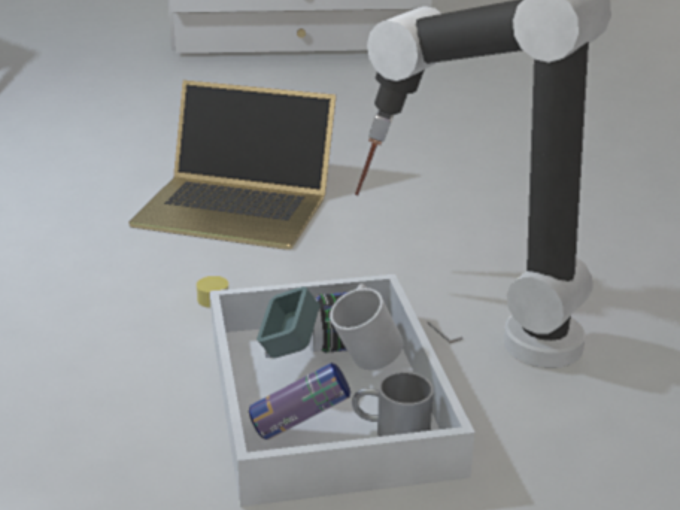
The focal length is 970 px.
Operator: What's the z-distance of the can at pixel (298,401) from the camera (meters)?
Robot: 1.29 meters.
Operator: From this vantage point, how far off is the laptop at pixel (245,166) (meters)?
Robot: 2.01 meters.
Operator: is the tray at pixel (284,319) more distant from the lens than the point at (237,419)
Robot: Yes.
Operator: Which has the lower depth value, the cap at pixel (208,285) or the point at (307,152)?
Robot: The cap at pixel (208,285).
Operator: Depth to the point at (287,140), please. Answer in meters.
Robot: 1.98 meters.
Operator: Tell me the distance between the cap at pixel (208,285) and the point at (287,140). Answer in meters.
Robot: 0.47 meters.
